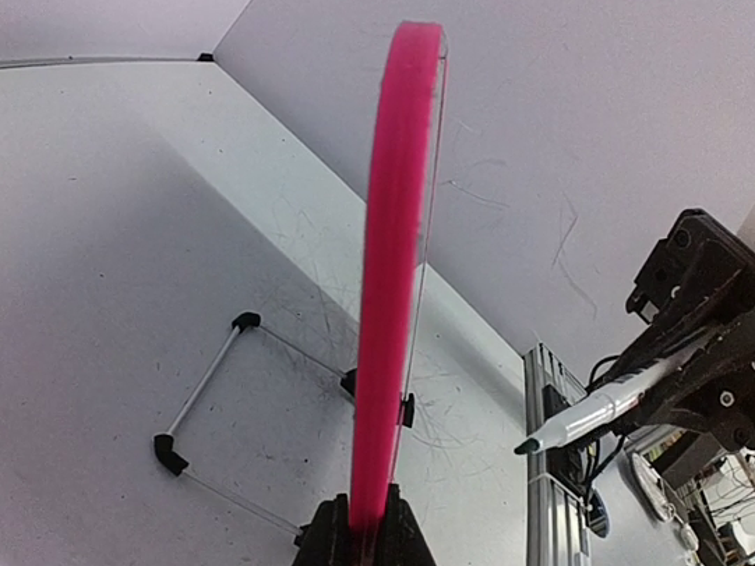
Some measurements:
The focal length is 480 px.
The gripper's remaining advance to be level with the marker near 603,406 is 2.6 centimeters.
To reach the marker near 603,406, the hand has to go right.
